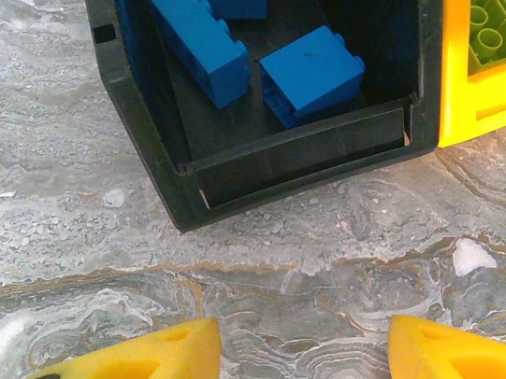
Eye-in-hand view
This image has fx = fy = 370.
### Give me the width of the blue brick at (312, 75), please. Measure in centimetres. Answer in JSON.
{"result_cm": 3.5}

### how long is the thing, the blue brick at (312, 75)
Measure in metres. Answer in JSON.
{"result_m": 0.050}

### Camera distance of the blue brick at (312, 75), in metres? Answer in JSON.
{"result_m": 0.169}

